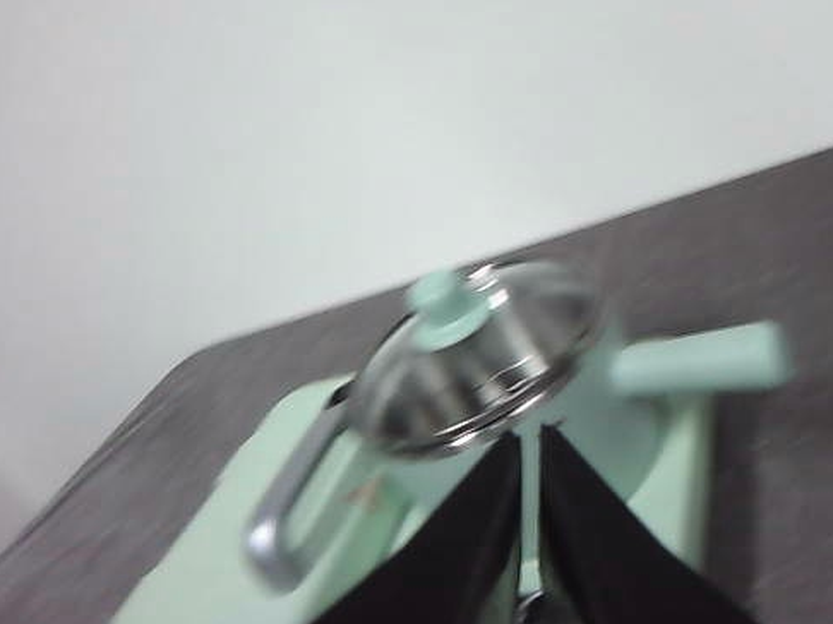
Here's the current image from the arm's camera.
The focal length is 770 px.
State the up/down offset of the chrome handle from the gripper's pointing line in the end effector's frame. In centimeters, please. Answer in a sentence. Move 22.1 cm down.
Give me the side offset to the chrome handle, measured from the fingertips. In centimeters, please. Tell me briefly. Something like 12.7 cm to the left.
Find the distance between the chrome handle and the camera. In centimeters, please. Answer in a sentence. Its depth is about 40.9 cm.
